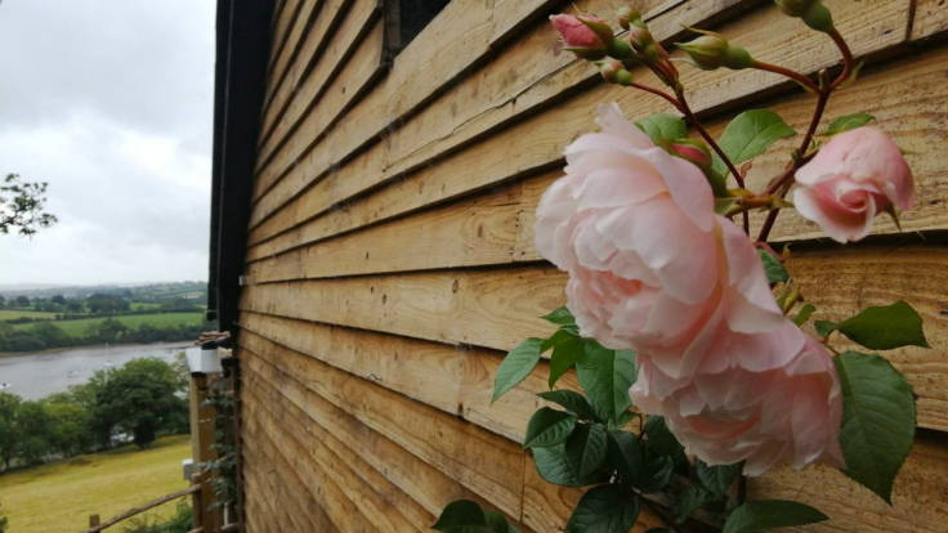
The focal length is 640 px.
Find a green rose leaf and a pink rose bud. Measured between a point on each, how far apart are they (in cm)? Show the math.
Green rose leaf: pixel (875, 420), depth ≈ 25.0 cm
Pink rose bud: pixel (853, 183), depth ≈ 22.9 cm
Gap in the image plane ≈ 9.2 cm
Depth gap = 25.0 − 22.9 = 2.1 cm
Total distance = √(gap in the image plane² + depth gap²) = √(9.2² + 2.1²) = 9.4 cm
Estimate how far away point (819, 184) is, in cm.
23.5
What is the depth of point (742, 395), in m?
0.233
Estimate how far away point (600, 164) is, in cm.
24.5
